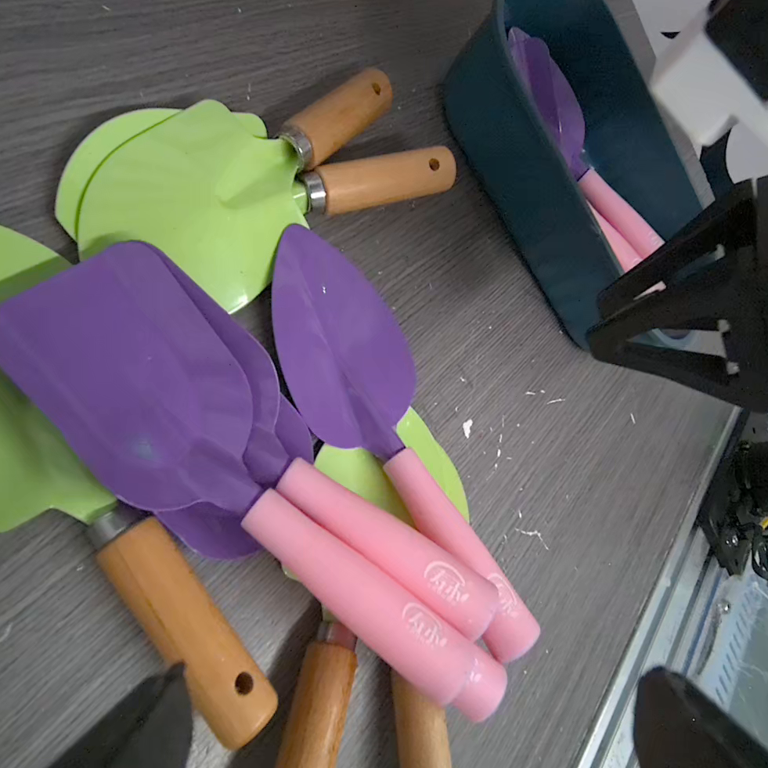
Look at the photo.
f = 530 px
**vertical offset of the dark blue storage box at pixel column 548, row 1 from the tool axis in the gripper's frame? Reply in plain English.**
Shift 6.3 in up to line up.

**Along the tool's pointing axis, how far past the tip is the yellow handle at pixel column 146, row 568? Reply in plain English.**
2.8 in ahead.

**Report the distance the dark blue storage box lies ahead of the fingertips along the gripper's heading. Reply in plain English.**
It's 14.9 in.

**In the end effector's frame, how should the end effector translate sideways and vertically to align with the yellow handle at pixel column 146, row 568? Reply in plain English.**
The gripper should go 3.3 in left and 1.4 in down.

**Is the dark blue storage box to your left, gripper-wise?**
No

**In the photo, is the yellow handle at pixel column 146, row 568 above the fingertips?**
Yes.

